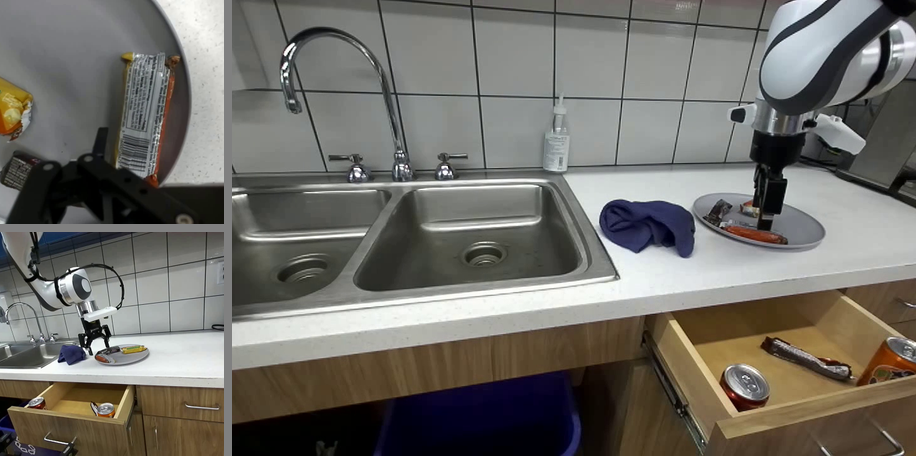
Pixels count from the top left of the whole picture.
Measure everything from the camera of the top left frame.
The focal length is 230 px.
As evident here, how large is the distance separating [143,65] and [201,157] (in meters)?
0.110

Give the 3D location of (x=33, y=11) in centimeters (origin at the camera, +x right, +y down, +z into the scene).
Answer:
(-6.7, -8.6, 20.0)

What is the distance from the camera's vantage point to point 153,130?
184 millimetres

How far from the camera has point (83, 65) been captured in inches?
8.11

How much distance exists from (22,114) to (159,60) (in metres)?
0.126

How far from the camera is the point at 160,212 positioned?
0.072 m

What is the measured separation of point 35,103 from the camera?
8.68 inches

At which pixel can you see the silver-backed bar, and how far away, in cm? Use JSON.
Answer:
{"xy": [143, 115], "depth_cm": 18.3}

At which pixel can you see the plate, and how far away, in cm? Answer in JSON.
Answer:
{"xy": [60, 75], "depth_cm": 21.1}

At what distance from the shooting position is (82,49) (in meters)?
0.203

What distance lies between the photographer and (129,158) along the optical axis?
0.195 meters

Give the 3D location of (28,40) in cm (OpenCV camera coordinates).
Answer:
(-7.3, -6.3, 20.7)

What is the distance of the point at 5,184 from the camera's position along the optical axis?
0.736 feet

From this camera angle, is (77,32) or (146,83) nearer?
(146,83)

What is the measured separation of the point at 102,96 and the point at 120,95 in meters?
0.017

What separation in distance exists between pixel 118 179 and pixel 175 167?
148 mm

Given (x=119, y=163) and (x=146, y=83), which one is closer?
(x=146, y=83)

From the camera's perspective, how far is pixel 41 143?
9.08 inches
